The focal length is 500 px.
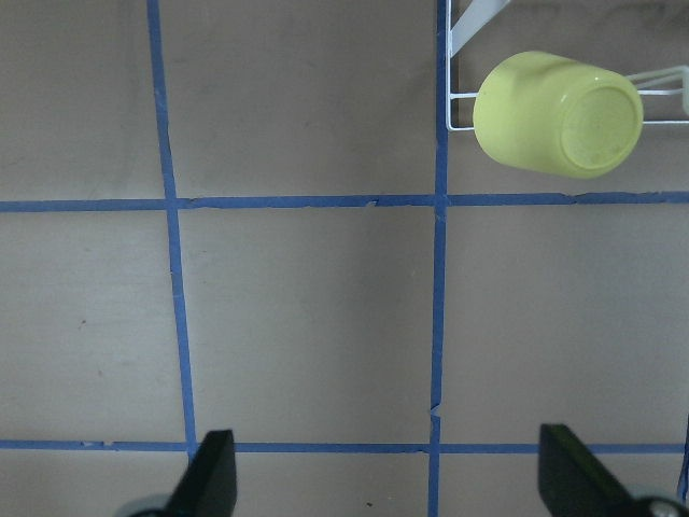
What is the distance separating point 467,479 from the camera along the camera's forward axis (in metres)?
0.491

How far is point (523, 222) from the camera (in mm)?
439

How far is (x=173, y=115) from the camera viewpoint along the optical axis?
17.06 inches

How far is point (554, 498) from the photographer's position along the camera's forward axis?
134 mm

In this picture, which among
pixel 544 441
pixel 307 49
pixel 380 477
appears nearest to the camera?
pixel 544 441

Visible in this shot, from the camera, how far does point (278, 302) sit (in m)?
0.463

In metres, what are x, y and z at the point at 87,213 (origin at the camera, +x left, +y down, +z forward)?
(0.234, -0.041, 0.453)

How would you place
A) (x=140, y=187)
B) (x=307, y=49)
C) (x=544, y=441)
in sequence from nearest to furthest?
(x=544, y=441) → (x=307, y=49) → (x=140, y=187)

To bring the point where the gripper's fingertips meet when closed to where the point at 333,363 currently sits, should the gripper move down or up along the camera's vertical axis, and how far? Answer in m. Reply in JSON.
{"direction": "down", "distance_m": 0.041}

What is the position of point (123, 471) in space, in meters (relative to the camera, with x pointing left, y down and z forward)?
(0.225, 0.214, 0.503)

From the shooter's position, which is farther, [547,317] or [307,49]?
[547,317]

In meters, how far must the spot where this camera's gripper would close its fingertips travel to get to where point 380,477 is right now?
0.370

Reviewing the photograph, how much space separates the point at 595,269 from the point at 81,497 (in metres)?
0.551

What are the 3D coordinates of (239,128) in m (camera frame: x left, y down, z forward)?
(0.093, -0.112, 0.433)

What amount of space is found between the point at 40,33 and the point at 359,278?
13.59 inches

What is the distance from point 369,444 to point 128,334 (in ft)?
0.833

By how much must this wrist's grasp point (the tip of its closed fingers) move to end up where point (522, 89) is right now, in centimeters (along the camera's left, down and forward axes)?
(-9.1, -15.6, 13.3)

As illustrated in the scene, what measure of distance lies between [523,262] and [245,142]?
26.6 centimetres

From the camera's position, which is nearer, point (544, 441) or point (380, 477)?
point (544, 441)

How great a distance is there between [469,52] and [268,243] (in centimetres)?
23.6

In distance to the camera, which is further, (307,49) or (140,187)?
(140,187)

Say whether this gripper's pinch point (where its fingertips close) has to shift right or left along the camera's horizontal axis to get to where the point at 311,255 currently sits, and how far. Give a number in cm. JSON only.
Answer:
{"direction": "left", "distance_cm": 4.3}

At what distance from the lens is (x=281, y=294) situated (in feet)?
1.512

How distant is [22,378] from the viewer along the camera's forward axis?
1.600 ft

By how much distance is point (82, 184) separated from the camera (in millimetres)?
448

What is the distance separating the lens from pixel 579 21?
406 mm

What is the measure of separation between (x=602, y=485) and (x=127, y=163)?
0.437m
